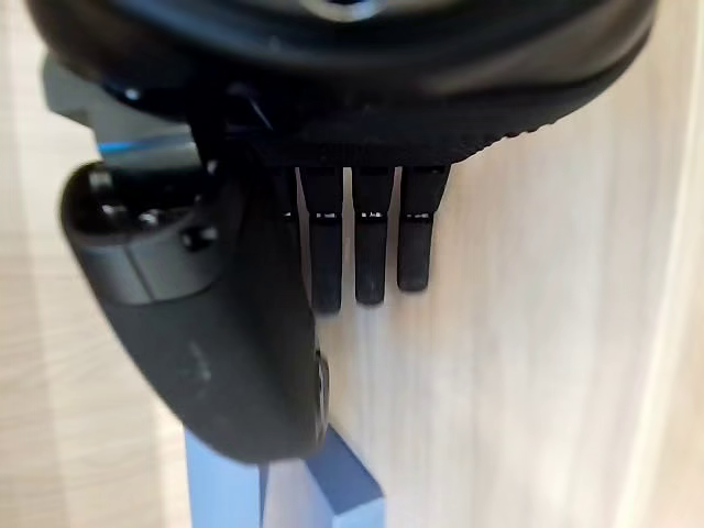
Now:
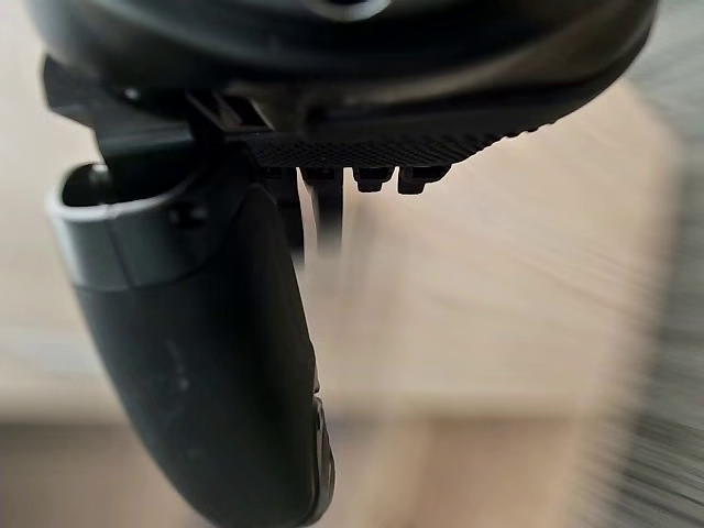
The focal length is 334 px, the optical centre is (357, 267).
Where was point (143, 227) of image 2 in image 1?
on the gripper
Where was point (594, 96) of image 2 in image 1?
on the gripper
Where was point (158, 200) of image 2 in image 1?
on the gripper
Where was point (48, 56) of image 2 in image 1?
on the gripper
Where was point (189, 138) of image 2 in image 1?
on the gripper
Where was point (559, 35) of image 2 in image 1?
on the gripper
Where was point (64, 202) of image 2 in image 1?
on the gripper
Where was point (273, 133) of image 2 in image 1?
on the gripper
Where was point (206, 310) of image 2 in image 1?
on the gripper
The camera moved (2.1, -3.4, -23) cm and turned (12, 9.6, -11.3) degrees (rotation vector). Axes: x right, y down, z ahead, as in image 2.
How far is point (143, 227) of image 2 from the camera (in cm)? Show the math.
In image 1: it moves with the camera, so can't triangulate
Depth ≈ 4.9 cm
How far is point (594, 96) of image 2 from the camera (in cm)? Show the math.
In image 1: it moves with the camera, so can't triangulate
Depth ≈ 6.1 cm
